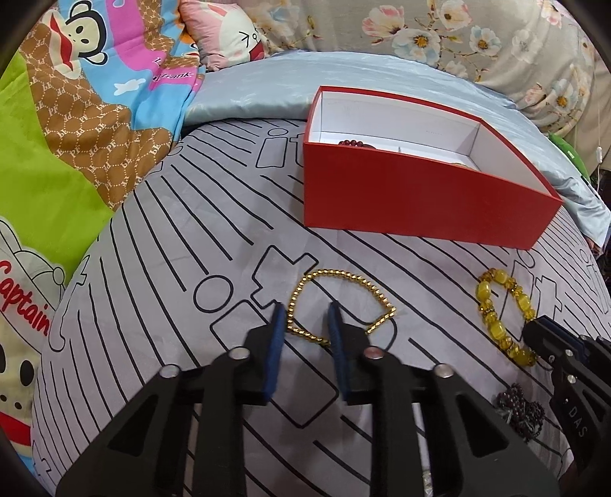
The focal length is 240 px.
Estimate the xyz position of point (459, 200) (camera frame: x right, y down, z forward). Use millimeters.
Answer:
(103, -31, 130)

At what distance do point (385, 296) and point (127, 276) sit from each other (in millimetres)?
180

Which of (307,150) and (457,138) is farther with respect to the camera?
(457,138)

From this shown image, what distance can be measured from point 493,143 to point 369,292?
0.262 metres

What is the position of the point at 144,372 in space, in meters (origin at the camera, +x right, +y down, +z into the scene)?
(-0.092, 0.071, 0.098)

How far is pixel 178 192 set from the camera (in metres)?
0.197

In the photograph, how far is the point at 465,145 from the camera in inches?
9.91

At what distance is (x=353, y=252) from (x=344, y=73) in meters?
0.523

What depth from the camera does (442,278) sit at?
13.9cm

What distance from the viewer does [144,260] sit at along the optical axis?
14.7 centimetres

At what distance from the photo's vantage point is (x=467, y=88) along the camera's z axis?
0.625 m

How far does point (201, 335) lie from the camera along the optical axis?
11.6 centimetres

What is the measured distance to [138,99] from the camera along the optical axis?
26.0cm

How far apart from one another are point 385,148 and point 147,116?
35.8 cm

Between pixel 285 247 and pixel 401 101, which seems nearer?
pixel 285 247

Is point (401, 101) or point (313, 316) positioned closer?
point (313, 316)

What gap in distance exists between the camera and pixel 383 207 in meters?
0.145

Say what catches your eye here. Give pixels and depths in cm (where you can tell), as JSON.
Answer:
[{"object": "dark-red bead bracelet", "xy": [353, 143]}, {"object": "red box", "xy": [420, 199], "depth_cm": 13.5}]
